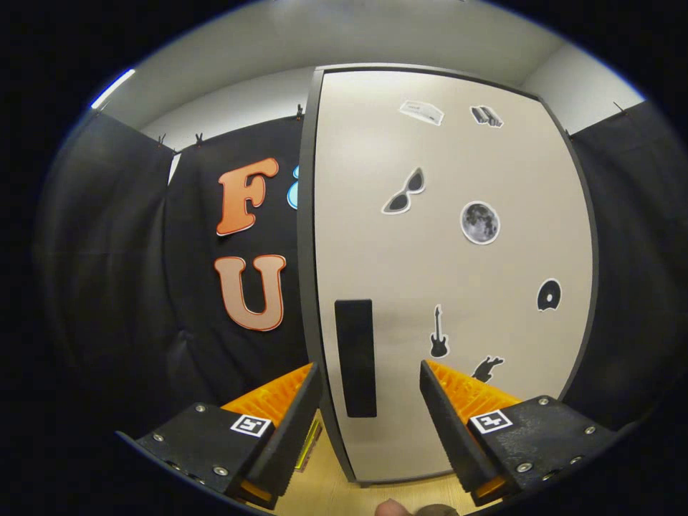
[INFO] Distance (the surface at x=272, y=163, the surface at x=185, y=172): 50.7 centimetres.
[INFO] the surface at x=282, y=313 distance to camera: 76.3 centimetres.
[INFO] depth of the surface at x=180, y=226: 84.4 centimetres.
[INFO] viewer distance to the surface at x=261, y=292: 78.2 centimetres.
